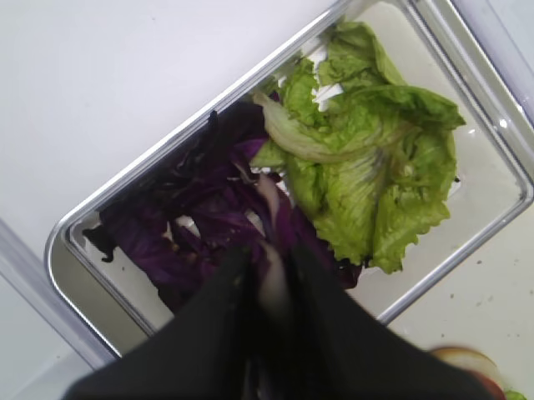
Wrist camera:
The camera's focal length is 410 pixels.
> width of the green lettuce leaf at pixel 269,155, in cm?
The green lettuce leaf at pixel 269,155 has a width of 1.5 cm.
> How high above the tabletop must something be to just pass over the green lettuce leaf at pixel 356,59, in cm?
The top of the green lettuce leaf at pixel 356,59 is 2.6 cm above the tabletop.
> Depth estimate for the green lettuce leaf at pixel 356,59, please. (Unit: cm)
The scene depth at the green lettuce leaf at pixel 356,59 is 22.3 cm.
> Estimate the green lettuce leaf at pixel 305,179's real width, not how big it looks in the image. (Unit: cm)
The physical width of the green lettuce leaf at pixel 305,179 comes out to 2.0 cm.
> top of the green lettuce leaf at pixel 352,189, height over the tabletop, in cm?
Measured up from the tabletop, the highest point of the green lettuce leaf at pixel 352,189 is at 2.6 cm.
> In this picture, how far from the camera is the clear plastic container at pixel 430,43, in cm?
The distance from the camera to the clear plastic container at pixel 430,43 is 23.6 cm.
